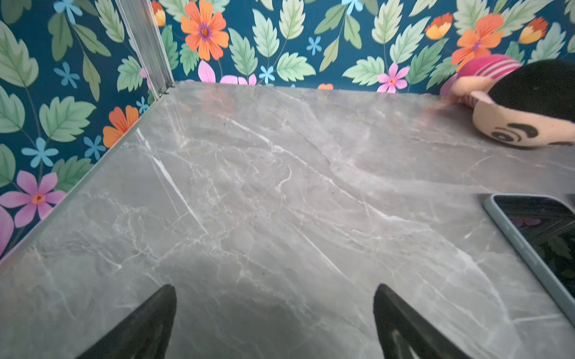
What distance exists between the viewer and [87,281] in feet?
0.516

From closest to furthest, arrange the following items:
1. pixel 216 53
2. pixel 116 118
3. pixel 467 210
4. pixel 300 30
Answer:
1. pixel 467 210
2. pixel 116 118
3. pixel 300 30
4. pixel 216 53

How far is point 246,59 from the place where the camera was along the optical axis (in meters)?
0.419

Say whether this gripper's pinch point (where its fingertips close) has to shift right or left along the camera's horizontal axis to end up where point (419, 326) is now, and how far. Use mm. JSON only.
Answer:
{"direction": "right", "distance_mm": 50}

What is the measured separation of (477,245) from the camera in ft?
0.606

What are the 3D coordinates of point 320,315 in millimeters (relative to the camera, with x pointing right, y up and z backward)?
(33, -91, -146)

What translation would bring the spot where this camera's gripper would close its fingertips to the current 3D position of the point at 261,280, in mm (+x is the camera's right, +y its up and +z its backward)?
(-11, -23, -66)

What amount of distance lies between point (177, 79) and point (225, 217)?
0.401 m

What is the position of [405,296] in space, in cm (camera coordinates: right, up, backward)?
(10.1, -8.3, -15.5)

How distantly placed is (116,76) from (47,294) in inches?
13.59

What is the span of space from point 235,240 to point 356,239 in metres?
0.112

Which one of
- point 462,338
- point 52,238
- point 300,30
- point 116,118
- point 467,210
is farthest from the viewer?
point 300,30

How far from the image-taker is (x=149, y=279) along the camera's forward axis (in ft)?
0.524

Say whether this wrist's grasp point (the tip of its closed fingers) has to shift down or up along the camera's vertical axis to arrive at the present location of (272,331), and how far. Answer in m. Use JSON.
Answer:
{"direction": "down", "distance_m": 0.046}

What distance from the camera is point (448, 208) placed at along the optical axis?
0.694 feet

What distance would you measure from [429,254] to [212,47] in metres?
0.476

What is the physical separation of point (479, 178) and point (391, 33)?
280mm

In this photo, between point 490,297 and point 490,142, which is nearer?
point 490,297

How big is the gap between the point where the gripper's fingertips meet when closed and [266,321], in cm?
6.5

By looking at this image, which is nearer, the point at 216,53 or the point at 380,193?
the point at 380,193

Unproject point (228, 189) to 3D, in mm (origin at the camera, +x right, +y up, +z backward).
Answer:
(-53, -8, -222)

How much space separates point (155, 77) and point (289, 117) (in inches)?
12.34

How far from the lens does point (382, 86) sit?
42.2 centimetres

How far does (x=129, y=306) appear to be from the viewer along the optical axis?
0.147m

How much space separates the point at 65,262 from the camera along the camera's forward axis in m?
0.167

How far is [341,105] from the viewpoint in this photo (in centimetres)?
36.2

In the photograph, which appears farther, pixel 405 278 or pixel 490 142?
pixel 490 142
